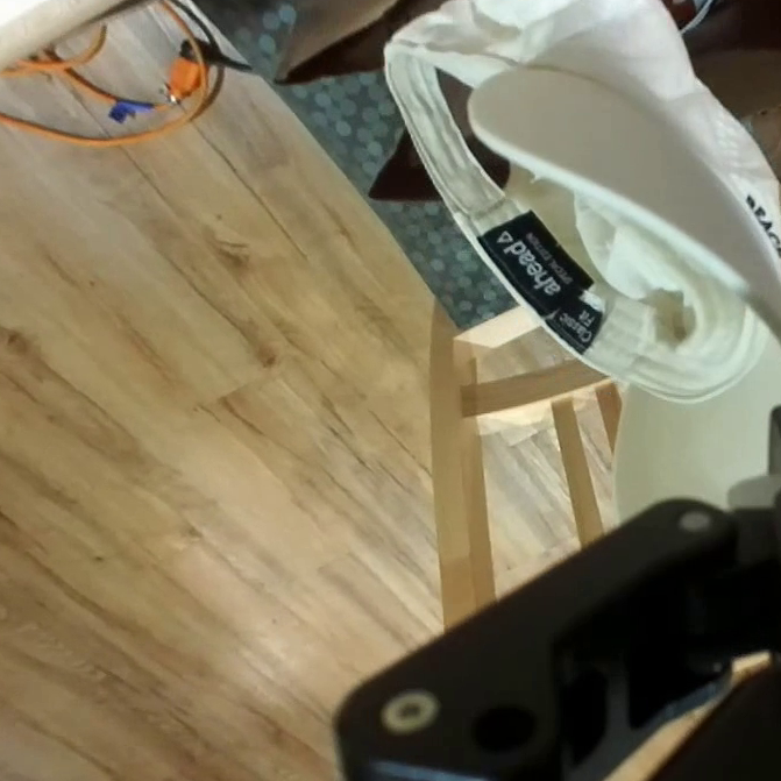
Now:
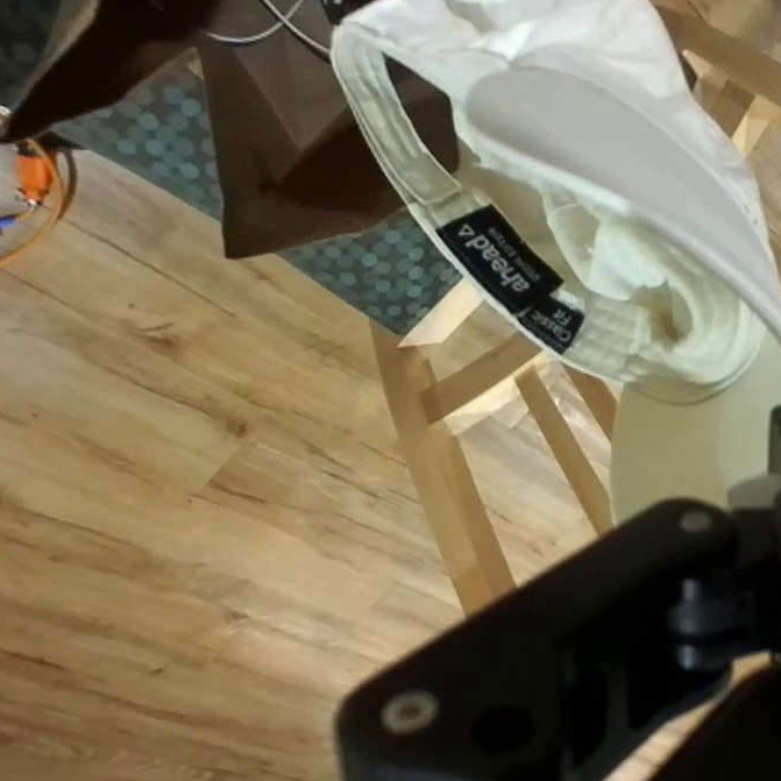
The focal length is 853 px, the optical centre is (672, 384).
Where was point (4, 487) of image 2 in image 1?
[35, 337]
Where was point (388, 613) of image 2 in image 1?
[331, 580]
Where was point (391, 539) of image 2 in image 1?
[363, 509]
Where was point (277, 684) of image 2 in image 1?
[202, 610]
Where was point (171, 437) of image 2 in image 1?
[204, 345]
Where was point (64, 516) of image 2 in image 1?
[77, 383]
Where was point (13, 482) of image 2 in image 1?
[45, 337]
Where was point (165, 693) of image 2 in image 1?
[96, 581]
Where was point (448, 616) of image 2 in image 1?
[385, 600]
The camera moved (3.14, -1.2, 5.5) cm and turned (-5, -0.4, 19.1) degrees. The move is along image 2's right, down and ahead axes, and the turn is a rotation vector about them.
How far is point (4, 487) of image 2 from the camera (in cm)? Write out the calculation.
Same point in image 1: (35, 337)
Lens distortion: small
Corrected for the turn = (35, 337) rotated by (5, 0.4, -19.1) degrees = (53, 473)
Disparity in x = 53 - 4 = 49 px
Pixels from centre = 53 - 672 = -619 px
Depth = (focal length · move right - pixels from centre · move ahead) / disparity = (853 · 3.14 - (-619) · 5.5) / 49 = (2678.42 - (-3404.5)) / 49 = 6082.92 / 49 = 124.1 cm
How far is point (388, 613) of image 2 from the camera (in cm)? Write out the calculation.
Same point in image 1: (331, 580)
Lens distortion: small
Corrected for the turn = (331, 580) rotated by (5, 0.4, -19.1) degrees = (414, 601)
Disparity in x = 414 - 388 = 26 px
Pixels from centre = 414 - 672 = -258 px
Depth = (focal length · move right - pixels from centre · move ahead) / disparity = (853 · 3.14 - (-258) · 5.5) / 26 = (2678.42 - (-1419)) / 26 = 4097.42 / 26 = 157.6 cm
